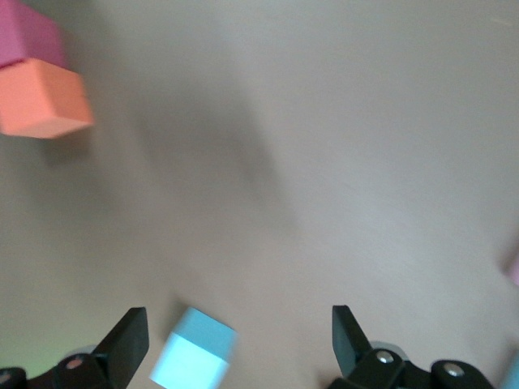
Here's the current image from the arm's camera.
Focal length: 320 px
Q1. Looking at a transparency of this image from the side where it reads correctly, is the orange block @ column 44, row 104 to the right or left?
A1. left

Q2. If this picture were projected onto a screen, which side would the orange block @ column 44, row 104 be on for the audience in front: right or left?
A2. left

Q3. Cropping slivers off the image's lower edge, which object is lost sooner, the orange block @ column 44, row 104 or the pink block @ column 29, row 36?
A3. the orange block

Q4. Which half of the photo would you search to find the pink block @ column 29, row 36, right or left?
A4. left

